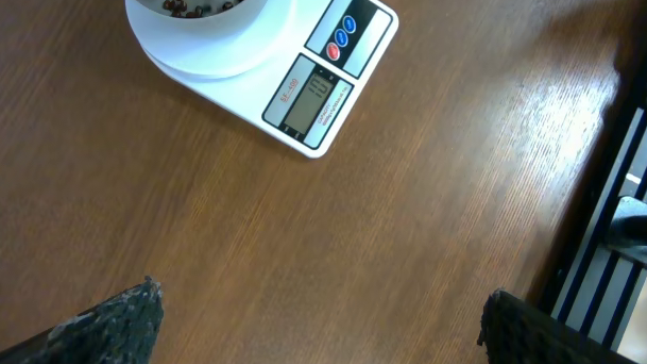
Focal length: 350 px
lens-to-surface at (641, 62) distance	318 mm
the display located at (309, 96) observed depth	299 mm
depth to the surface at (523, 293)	298 mm
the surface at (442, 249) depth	302 mm
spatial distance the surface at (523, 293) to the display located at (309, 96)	254 mm
